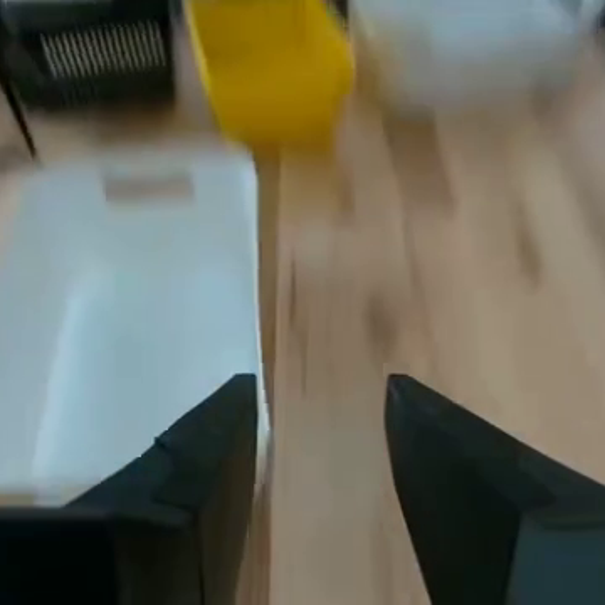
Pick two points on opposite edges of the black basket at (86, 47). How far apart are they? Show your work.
Physical size ~ 16.6 cm
Edges: (4, 56), (172, 49)
Size in pixels = sqrt((172 - 4)**2 + (56 - 49)**2) = 168 px
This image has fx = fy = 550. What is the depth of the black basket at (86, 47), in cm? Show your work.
Distance from the camera = focal length * physical size / size in pixels = 550 * 16.6 / 168 = 54.3 cm
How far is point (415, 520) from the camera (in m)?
0.09
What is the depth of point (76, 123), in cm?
50.1
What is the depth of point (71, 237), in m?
0.35
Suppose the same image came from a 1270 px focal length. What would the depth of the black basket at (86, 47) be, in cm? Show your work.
Distance from the camera = focal length * physical size / size in pixels = 1270 * 16.6 / 168 = 125.5 cm
